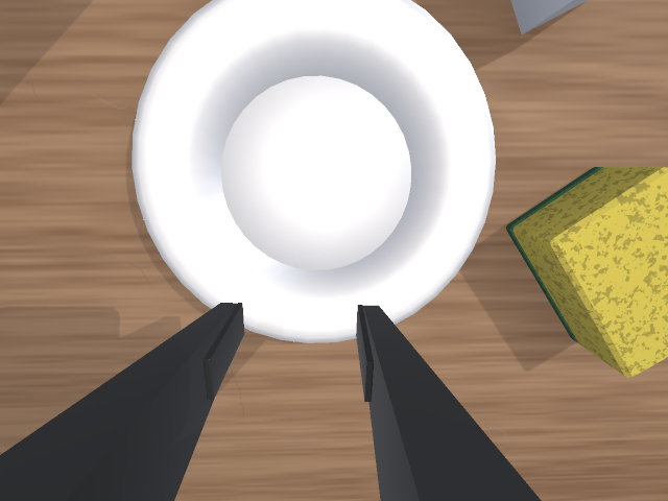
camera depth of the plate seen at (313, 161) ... 16.9 centimeters
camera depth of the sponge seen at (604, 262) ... 14.8 centimeters
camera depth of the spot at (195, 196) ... 16.7 centimeters
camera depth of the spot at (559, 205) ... 16.6 centimeters
